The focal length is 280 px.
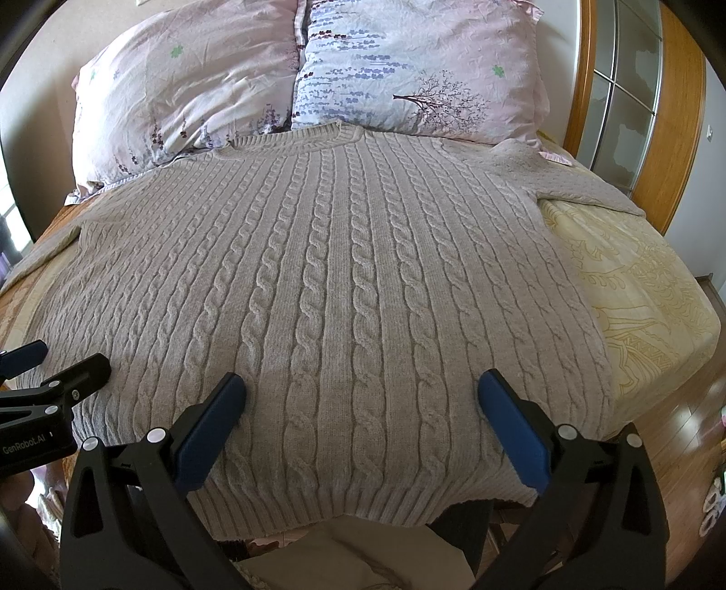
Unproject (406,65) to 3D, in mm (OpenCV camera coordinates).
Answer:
(62, -322, 294)

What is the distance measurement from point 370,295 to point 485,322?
62 millimetres

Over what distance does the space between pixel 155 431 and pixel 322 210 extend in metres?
0.185

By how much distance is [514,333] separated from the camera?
0.422 ft

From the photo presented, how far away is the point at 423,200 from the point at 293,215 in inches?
4.16

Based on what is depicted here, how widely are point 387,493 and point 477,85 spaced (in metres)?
0.463

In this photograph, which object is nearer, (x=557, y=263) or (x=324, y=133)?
(x=557, y=263)

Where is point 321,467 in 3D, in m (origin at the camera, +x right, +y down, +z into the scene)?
(-0.015, 0.064, 0.090)

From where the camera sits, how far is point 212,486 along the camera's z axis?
8.2cm

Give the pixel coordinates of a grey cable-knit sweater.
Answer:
(336, 291)

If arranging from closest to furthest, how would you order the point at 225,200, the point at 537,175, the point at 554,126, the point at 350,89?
the point at 225,200 → the point at 537,175 → the point at 350,89 → the point at 554,126

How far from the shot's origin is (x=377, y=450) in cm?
9.4

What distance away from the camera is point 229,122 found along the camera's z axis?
332 mm

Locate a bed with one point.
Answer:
(645,291)

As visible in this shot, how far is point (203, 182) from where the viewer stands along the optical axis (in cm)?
27.1

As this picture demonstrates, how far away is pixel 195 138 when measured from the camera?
0.344 metres

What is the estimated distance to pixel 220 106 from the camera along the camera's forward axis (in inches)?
12.56

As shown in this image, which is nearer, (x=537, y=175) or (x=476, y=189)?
(x=476, y=189)

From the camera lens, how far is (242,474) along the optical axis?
8.6 centimetres
